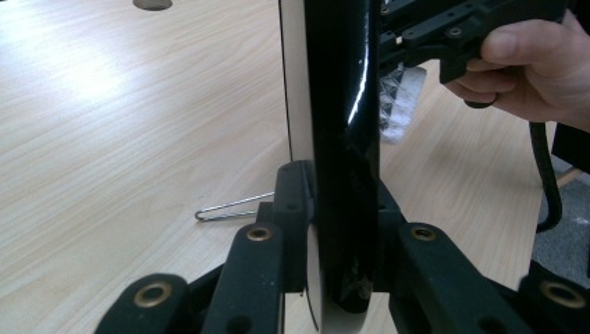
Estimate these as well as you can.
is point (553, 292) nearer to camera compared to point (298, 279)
yes
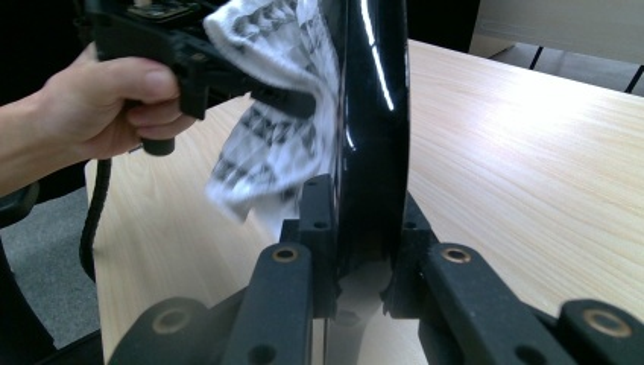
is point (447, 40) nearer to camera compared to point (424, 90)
no
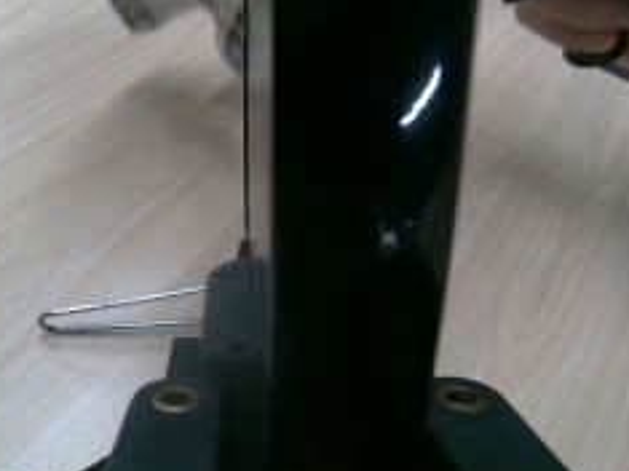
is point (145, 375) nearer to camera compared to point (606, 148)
yes
